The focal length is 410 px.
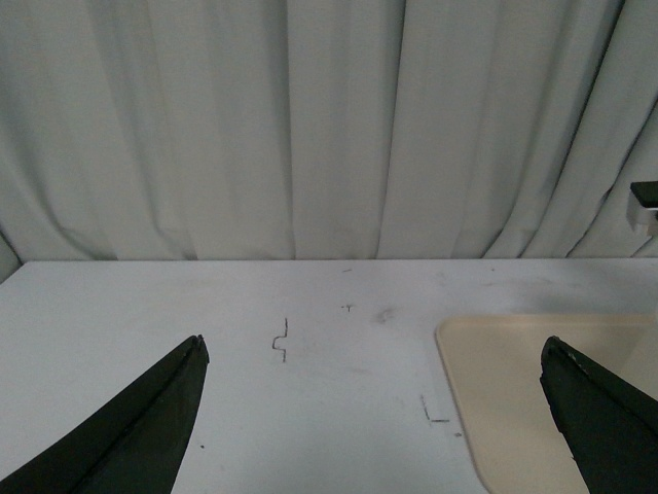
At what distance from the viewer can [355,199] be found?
0.538m

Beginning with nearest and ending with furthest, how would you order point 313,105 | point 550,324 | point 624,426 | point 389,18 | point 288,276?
point 624,426 → point 389,18 → point 313,105 → point 550,324 → point 288,276

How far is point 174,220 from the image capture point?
56.8 cm

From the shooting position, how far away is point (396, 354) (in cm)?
45.3

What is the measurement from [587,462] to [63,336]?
541 mm

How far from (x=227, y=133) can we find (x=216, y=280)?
204 millimetres

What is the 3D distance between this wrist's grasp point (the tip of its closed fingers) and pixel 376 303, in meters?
0.434

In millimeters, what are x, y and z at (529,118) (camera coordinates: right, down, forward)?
(242, -161, 490)

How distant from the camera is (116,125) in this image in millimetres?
475

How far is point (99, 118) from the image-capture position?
0.471 m

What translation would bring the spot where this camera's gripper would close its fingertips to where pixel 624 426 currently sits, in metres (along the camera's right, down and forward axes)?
(0.045, 0.011, -0.027)

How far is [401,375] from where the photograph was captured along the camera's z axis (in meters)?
0.427

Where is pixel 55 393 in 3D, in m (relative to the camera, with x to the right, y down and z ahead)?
(-0.274, 0.141, 0.406)

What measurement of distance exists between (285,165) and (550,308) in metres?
0.385

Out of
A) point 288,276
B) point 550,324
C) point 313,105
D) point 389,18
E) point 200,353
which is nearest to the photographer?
point 200,353

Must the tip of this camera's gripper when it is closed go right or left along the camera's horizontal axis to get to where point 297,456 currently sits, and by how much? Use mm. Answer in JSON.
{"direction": "left", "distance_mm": 35}

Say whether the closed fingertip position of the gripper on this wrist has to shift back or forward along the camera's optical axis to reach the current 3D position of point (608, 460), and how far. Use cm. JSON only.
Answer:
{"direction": "back", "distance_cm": 2.3}

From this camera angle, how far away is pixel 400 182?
1.713 feet

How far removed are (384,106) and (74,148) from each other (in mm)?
377

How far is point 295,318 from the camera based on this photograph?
50.4 cm

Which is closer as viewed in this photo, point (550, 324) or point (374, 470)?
point (374, 470)

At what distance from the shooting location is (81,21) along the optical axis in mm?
411

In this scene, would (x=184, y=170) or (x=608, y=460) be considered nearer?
(x=608, y=460)

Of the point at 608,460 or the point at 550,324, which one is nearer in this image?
the point at 608,460

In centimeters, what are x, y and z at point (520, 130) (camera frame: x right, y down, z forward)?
(23.4, -15.0, 49.7)

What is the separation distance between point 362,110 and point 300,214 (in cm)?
16.0

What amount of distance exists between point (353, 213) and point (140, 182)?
10.95 inches
